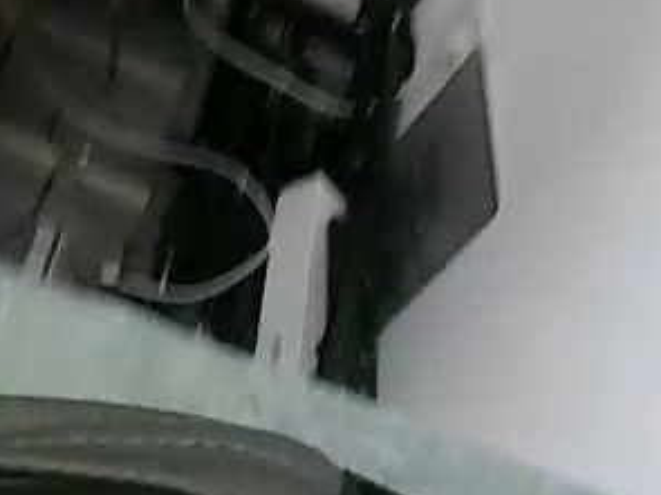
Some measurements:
**Question:** How far away from the viewer does the spot at pixel [550, 381] sit? (in mm) Answer in JSON.
**Answer:** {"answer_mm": 735}

**Question:** Which one is closer up, the spot at pixel [146, 361] or the spot at pixel [422, 341]? Answer in JSON.
**Answer:** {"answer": "spot at pixel [146, 361]"}

**Question:** I need to know which of the spot at pixel [552, 402] and the spot at pixel [420, 117] is farther from the camera. Answer in JSON.
**Answer:** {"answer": "spot at pixel [420, 117]"}

**Question:** Estimate the camera's range to the spot at pixel [559, 207]. (in mm) Answer in JSON.
**Answer:** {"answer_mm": 793}

**Question:** Guess how far the spot at pixel [547, 160] is from the lens. (in mm) Answer in JSON.
**Answer:** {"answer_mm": 828}

**Question:** What's the length of the vector from the spot at pixel [552, 402] to the spot at pixel [559, 207]? (in mm) Answer in JSON.
**Answer:** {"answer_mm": 160}

